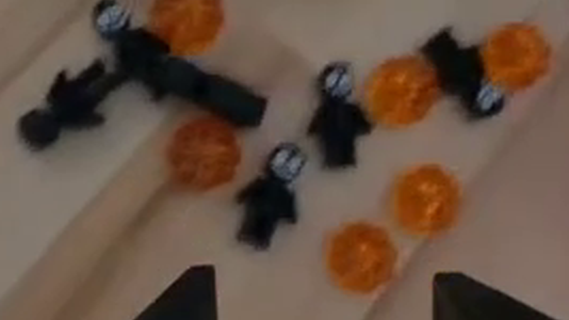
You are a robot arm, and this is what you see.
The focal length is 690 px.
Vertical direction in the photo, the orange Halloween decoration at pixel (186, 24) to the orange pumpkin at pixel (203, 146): down.
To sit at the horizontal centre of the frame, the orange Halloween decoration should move right.
